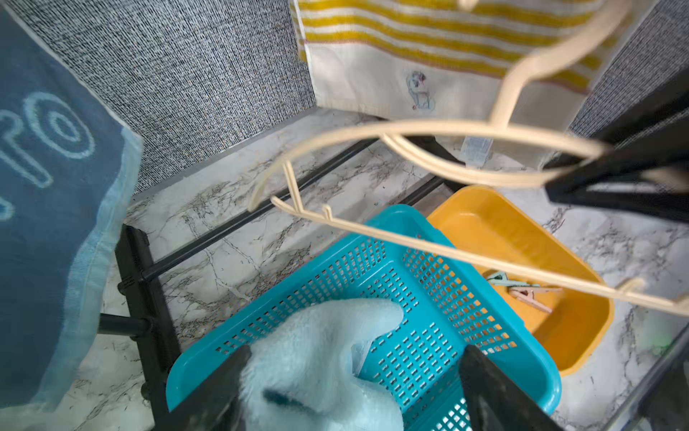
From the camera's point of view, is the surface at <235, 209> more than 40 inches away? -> no
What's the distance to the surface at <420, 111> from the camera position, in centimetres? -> It's about 32.7 centimetres away.
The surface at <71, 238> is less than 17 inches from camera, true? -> yes
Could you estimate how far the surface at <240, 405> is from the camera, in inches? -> About 3.3 inches.
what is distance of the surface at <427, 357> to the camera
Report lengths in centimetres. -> About 33.9 centimetres from the camera.
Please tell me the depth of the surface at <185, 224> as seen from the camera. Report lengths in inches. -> That's 17.3 inches.
